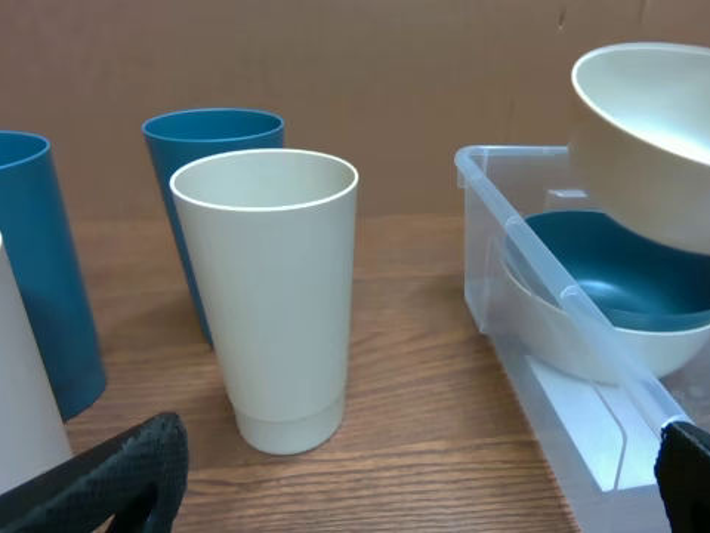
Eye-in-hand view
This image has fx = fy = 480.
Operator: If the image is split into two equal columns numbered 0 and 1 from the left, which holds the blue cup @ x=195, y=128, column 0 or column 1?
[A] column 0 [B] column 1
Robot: [A]
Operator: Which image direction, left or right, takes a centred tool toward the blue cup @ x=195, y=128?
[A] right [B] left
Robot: [B]
